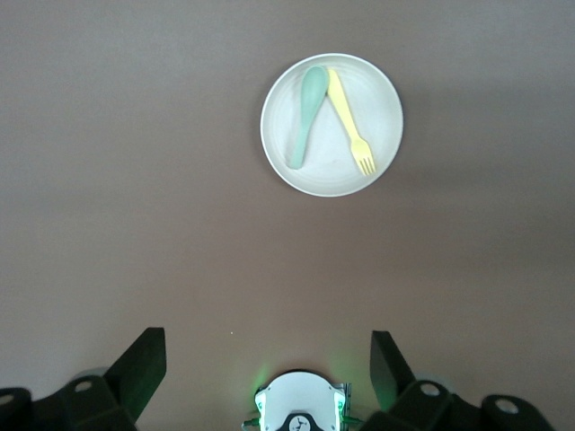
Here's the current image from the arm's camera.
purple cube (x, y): not visible
plate position in the image: (377,108)
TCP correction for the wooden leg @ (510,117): no wooden leg in this image
